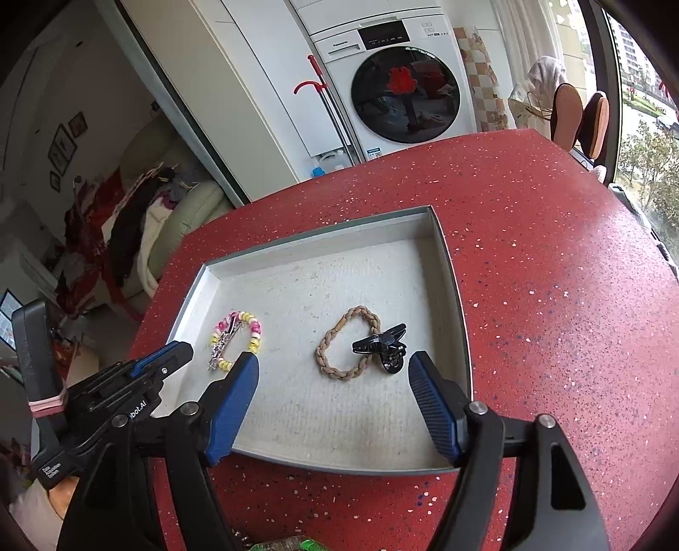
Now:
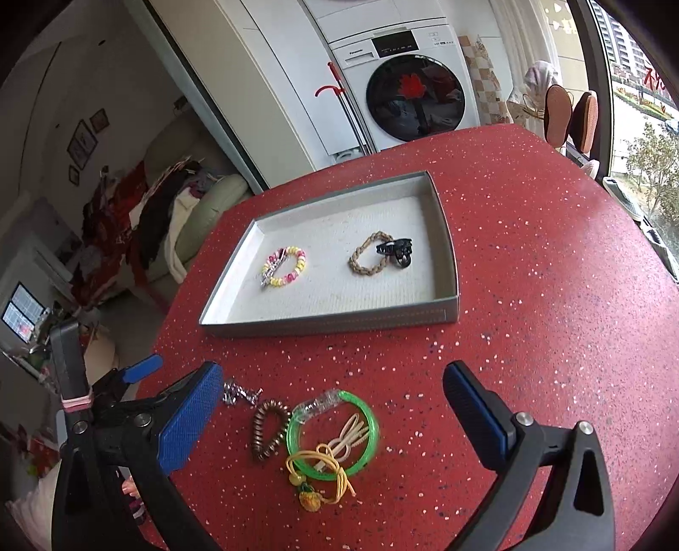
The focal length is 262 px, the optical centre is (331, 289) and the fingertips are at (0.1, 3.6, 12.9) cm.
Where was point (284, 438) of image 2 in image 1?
out of view
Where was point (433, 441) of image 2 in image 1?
out of view
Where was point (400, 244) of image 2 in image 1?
[389, 342]
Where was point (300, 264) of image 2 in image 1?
[253, 344]
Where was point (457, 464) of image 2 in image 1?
out of view
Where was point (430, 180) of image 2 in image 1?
[435, 220]
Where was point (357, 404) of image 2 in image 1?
out of view
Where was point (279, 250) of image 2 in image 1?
[231, 315]
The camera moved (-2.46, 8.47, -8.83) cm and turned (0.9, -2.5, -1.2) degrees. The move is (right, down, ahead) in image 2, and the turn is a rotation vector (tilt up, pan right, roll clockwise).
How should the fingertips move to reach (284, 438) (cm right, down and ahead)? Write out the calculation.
In image 1: out of view, so can't triangulate
Depth: about 18.6 cm
Right of the camera: about -3.8 cm
Down from the camera: about 12.1 cm
Offset = (right, down, depth) - fingertips = (-3.8, 12.1, 18.6) - (0.1, 3.6, 12.9) = (-3.9, 8.5, 5.7) cm
Would the fingertips close on that exact spot? no
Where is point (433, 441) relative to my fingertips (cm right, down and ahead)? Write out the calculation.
In image 1: out of view, so can't triangulate
Depth: about 15.2 cm
Right of the camera: about 7.2 cm
Down from the camera: about 10.7 cm
Offset = (right, down, depth) - fingertips = (7.2, 10.7, 15.2) - (0.1, 3.6, 12.9) = (7.1, 7.1, 2.3) cm
Would the fingertips close on that exact spot? no
